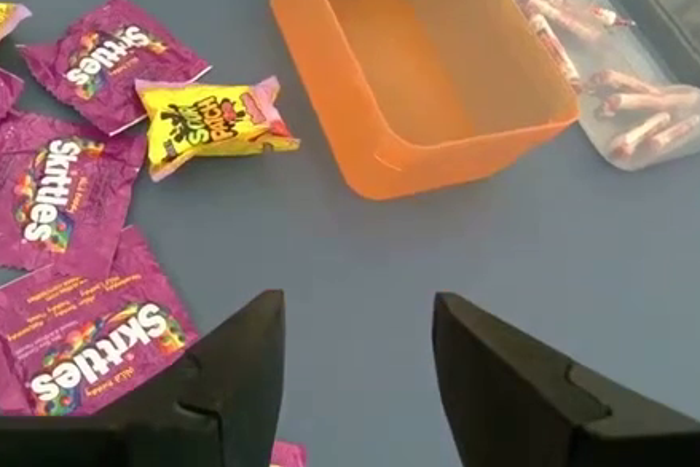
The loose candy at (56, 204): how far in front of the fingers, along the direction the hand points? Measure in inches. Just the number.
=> 5.2
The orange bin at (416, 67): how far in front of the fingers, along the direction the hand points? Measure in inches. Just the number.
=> 10.8
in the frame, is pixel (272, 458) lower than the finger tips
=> yes
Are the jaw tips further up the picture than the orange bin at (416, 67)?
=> no
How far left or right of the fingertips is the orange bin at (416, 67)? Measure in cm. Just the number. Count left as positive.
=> -5.8
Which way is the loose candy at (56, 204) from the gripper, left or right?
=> left
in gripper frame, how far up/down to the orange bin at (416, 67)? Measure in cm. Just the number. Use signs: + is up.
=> 2.9
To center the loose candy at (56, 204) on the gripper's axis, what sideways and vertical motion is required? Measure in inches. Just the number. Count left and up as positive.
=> [5.2, -0.9]
